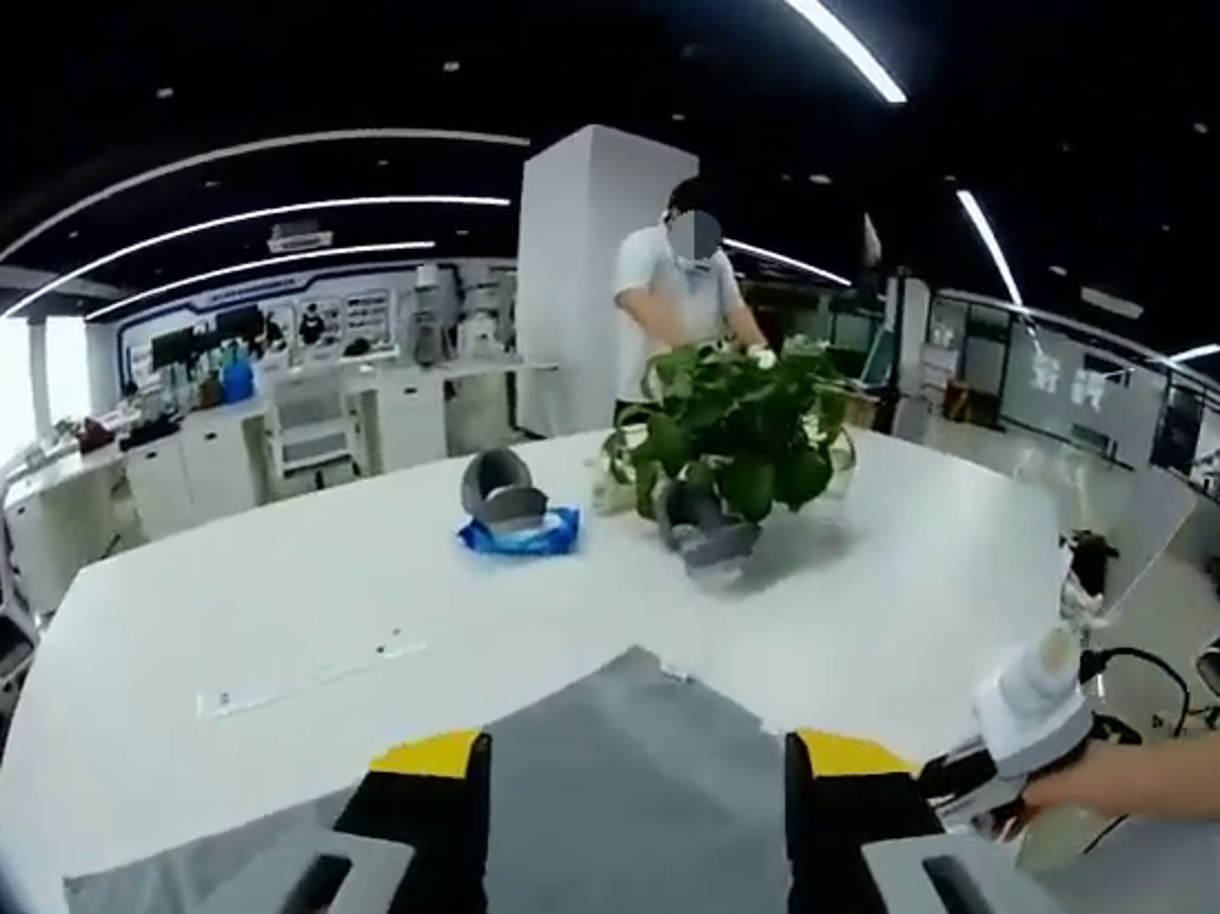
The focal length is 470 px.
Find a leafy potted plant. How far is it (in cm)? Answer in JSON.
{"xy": [744, 427], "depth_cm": 60.8}
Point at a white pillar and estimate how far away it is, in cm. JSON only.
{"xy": [600, 183], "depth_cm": 266.7}
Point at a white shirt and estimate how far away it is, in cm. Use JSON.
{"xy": [704, 291], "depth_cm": 152.0}
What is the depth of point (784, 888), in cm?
23.9
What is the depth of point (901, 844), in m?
0.057
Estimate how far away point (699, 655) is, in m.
0.476
